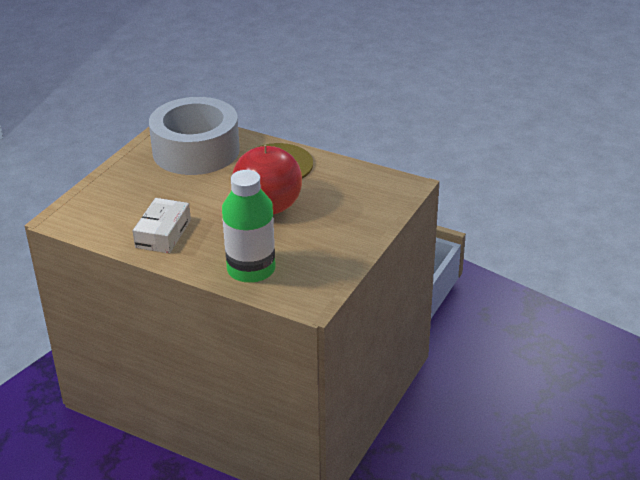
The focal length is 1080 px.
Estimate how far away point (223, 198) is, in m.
1.30
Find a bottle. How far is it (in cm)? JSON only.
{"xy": [248, 229], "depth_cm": 112.6}
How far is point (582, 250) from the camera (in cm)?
318.3
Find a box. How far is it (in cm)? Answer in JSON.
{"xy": [162, 225], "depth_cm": 121.2}
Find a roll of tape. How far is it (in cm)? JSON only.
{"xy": [194, 147], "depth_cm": 131.6}
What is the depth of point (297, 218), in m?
1.26
